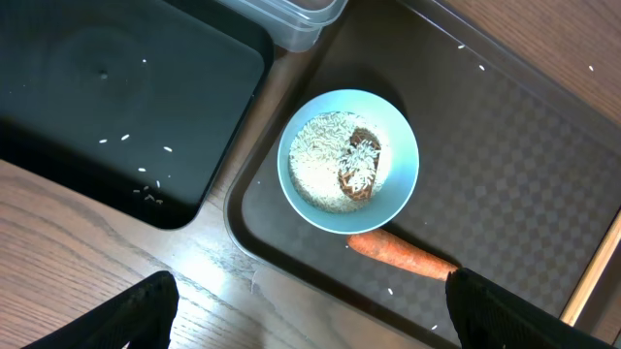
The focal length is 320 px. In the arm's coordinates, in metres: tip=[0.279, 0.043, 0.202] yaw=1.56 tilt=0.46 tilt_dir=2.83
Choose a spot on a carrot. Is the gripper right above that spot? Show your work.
Carrot: pixel (375, 243)
Where the gripper would land: (279, 205)
Offset right in the image ~ 0.085 m
Offset up in the image ~ -0.031 m
Image right, in the arm's axes = (cos(yaw), sin(yaw)) = (cos(1.56), sin(1.56)) = (0.011, 1.000)
Image up, in the arm's axes = (-sin(yaw), cos(yaw)) = (-1.000, 0.011)
Move = offset right * image right + offset up * image up = 0.085 * (0.011, 1.000) + (-0.031) * (-1.000, 0.011) = (0.032, 0.085) m
New position = tip + move = (0.279, 0.043) + (0.032, 0.085) = (0.311, 0.128) m
Length of the move = sqrt(0.032**2 + 0.085**2) = 0.091 m
Lined up (within 0.02 m)? 0.091 >= 0.02, so no
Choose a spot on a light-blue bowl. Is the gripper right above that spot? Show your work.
Light-blue bowl: pixel (352, 101)
Where the gripper would land: (279, 205)
Offset right in the image ~ 0.061 m
Offset up in the image ~ 0.096 m
Image right, in the arm's axes = (cos(yaw), sin(yaw)) = (cos(1.56), sin(1.56)) = (0.011, 1.000)
Image up, in the arm's axes = (-sin(yaw), cos(yaw)) = (-1.000, 0.011)
Move = offset right * image right + offset up * image up = 0.061 * (0.011, 1.000) + 0.096 * (-1.000, 0.011) = (-0.095, 0.062) m
New position = tip + move = (0.279, 0.043) + (-0.095, 0.062) = (0.184, 0.105) m
Length of the move = sqrt((-0.095)**2 + 0.062**2) = 0.113 m
Lined up (within 0.02 m)? 0.113 >= 0.02, so no
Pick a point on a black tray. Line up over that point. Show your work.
Black tray: pixel (509, 211)
Where the gripper would land: (279, 205)
Offset right in the image ~ 0.243 m
Offset up in the image ~ -0.006 m
Image right, in the arm's axes = (cos(yaw), sin(yaw)) = (cos(1.56), sin(1.56)) = (0.011, 1.000)
Image up, in the arm's axes = (-sin(yaw), cos(yaw)) = (-1.000, 0.011)
Move = offset right * image right + offset up * image up = 0.243 * (0.011, 1.000) + (-0.006) * (-1.000, 0.011) = (0.009, 0.243) m
New position = tip + move = (0.279, 0.043) + (0.009, 0.243) = (0.288, 0.286) m
Length of the move = sqrt(0.009**2 + 0.243**2) = 0.243 m
Lined up before moving (within 0.02 m)? 0.243 >= 0.02, so no
